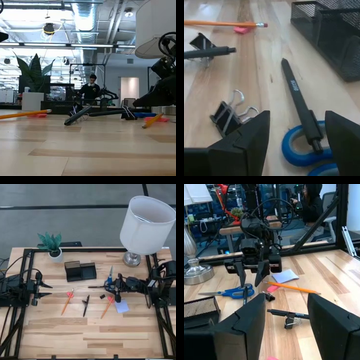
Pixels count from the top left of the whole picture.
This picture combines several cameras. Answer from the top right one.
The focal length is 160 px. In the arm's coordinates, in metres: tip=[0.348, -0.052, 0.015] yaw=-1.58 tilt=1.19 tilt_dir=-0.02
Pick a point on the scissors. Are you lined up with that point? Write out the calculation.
Scissors: pixel (296, 146)
Spot straight below the gripper: (294, 134)
Error right in the image ≈ 0.002 m
Error up in the image ≈ -0.004 m
Image right, in the arm's axes = (cos(yaw), sin(yaw)) = (cos(-1.58), sin(-1.58)) = (-0.009, -1.000)
Image up, in the arm's axes = (-sin(yaw), cos(yaw)) = (1.000, -0.009)
Move = error right × image right + error up × image up = 0.002 × (-0.009, -1.000) + (-0.004) × (1.000, -0.009) = (-0.004, -0.002) m
New position = tip + move = (0.348, -0.052) + (-0.004, -0.002) = (0.344, -0.054) m
Length of the move = √((-0.004)² + (-0.002)²) = 0.004 m
Lined up (within 0.02 m)? 0.004 < 0.02, so yes
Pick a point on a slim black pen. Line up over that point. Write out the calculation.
Slim black pen: pixel (300, 102)
Spot straight below the gripper: (294, 134)
Error right in the image ≈ 0.006 m
Error up in the image ≈ 0.029 m
Image right, in the arm's axes = (cos(yaw), sin(yaw)) = (cos(-1.58), sin(-1.58)) = (-0.009, -1.000)
Image up, in the arm's axes = (-sin(yaw), cos(yaw)) = (1.000, -0.009)
Move = error right × image right + error up × image up = 0.006 × (-0.009, -1.000) + 0.029 × (1.000, -0.009) = (0.029, -0.006) m
New position = tip + move = (0.348, -0.052) + (0.029, -0.006) = (0.377, -0.058) m
Length of the move = √(0.029² + (-0.006)²) = 0.030 m
Already lined up (within 0.02 m)? 0.030 ≥ 0.02, so no
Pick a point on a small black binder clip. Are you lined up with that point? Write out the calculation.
Small black binder clip: pixel (225, 117)
Spot straight below the gripper: (294, 134)
Error right in the image ≈ -0.058 m
Error up in the image ≈ 0.015 m
Image right, in the arm's axes = (cos(yaw), sin(yaw)) = (cos(-1.58), sin(-1.58)) = (-0.009, -1.000)
Image up, in the arm's axes = (-sin(yaw), cos(yaw)) = (1.000, -0.009)
Move = error right × image right + error up × image up = -0.058 × (-0.009, -1.000) + 0.015 × (1.000, -0.009) = (0.016, 0.058) m
New position = tip + move = (0.348, -0.052) + (0.016, 0.058) = (0.364, 0.006) m
Length of the move = √(0.016² + 0.058²) = 0.060 m
Lined up (within 0.02 m)? 0.060 ≥ 0.02, so no
